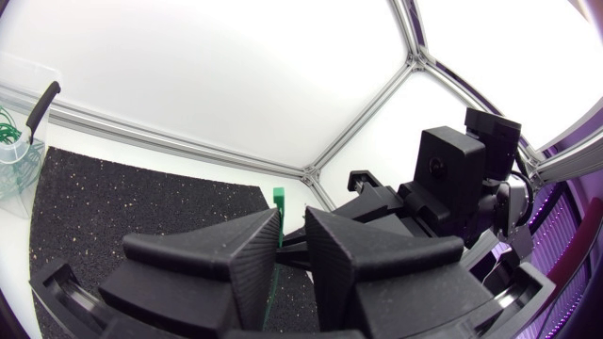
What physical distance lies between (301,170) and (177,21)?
761mm

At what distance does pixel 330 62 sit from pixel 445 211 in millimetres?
594

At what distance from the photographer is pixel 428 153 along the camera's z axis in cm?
12.2

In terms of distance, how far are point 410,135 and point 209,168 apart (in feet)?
2.441

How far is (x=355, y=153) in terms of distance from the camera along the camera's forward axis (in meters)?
0.901

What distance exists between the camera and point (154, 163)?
0.431m

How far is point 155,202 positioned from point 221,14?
408mm

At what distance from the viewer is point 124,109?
0.385 meters

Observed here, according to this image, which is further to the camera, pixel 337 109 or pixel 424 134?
pixel 337 109

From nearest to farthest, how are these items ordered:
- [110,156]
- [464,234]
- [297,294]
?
[464,234]
[110,156]
[297,294]

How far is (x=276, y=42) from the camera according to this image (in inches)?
18.88

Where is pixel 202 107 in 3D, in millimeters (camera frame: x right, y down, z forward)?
(-235, -120, 512)

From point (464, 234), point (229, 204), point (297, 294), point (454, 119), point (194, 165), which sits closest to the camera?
point (464, 234)

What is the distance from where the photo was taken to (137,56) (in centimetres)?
32.4

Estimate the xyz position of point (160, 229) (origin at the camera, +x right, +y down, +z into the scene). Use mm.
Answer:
(-240, 137, 318)

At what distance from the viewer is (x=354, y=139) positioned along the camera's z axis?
0.915 metres

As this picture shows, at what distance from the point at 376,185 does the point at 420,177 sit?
4.9 cm

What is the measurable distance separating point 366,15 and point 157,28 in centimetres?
56.5

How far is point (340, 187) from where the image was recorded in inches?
36.00

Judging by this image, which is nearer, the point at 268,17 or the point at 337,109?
the point at 268,17

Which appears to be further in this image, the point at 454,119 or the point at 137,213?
the point at 454,119

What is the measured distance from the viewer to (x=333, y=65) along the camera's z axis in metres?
0.623

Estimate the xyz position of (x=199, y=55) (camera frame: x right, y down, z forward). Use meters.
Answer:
(-0.208, -0.220, 0.407)
